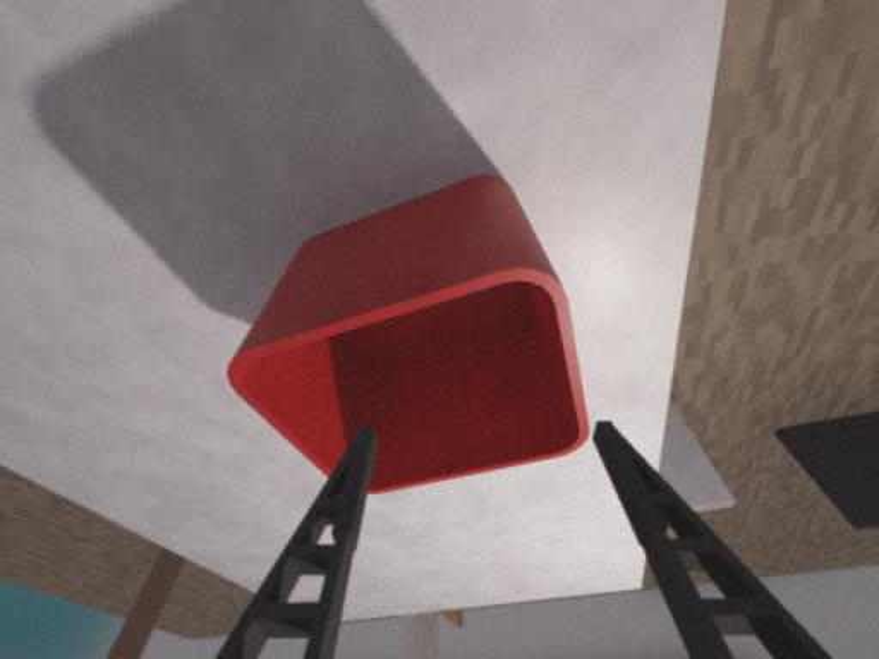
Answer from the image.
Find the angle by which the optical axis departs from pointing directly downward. approximately 39°
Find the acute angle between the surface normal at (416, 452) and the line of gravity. approximately 90°
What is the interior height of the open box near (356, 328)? approximately 11.9cm
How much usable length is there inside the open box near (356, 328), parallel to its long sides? approximately 16.1cm
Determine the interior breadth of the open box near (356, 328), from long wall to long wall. approximately 13.7cm
